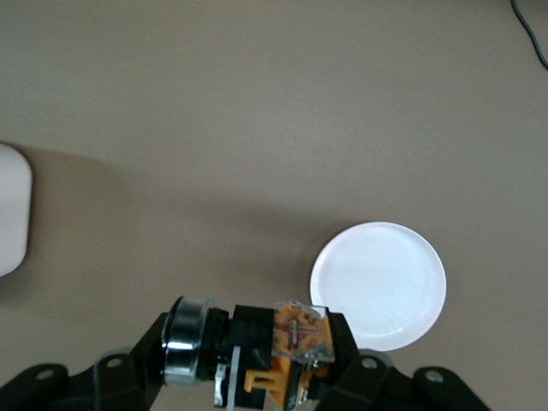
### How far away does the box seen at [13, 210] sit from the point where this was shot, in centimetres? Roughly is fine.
About 46 cm.

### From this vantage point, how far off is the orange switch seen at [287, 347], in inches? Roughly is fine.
About 5 in.

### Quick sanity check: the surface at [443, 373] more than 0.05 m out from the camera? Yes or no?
Yes.

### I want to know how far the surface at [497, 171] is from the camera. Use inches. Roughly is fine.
About 18 in.

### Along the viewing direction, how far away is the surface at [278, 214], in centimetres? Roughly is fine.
About 48 cm.

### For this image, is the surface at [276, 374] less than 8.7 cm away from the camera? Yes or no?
No.

